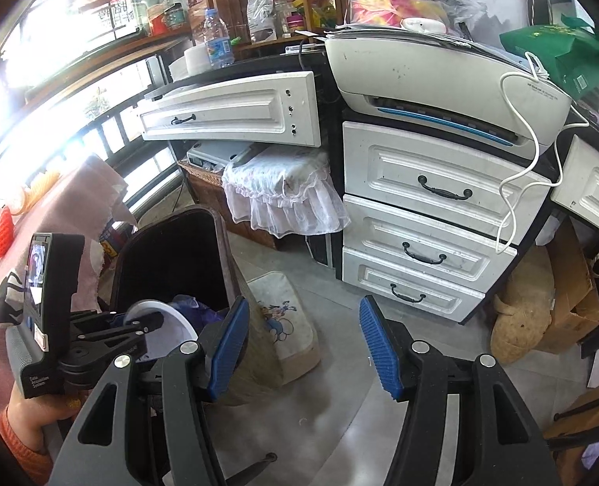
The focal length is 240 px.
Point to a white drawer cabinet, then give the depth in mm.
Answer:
[418,239], 502 mm

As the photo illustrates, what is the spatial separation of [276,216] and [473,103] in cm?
53.9

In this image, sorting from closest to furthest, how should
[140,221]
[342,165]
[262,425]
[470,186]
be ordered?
[470,186] → [342,165] → [262,425] → [140,221]

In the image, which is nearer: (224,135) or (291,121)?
(291,121)

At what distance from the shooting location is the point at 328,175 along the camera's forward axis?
21.37 inches

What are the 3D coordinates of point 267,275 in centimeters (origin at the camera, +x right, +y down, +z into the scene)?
(-9.0, 9.0, 66.1)

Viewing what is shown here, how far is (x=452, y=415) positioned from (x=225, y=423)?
695 mm

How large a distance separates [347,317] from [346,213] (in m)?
0.395

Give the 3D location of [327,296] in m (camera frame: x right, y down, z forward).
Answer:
(0.100, 0.191, 0.841)

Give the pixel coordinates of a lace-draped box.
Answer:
[281, 183]

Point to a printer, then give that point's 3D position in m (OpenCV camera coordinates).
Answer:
(441, 86), at (0.200, -0.223, 0.244)

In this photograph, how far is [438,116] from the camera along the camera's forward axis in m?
0.303

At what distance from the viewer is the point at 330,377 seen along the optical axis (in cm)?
64.4

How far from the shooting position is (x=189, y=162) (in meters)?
0.901

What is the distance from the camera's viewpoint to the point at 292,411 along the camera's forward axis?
0.584 metres

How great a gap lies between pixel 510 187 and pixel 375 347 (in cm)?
43.2

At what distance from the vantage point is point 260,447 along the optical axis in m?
0.511

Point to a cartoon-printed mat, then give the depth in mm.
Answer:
[283,321], 558 mm

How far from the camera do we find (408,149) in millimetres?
382

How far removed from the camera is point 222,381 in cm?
7.0

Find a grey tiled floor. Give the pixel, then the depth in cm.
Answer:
[344, 380], 63.1 cm

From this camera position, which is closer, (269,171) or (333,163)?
(333,163)
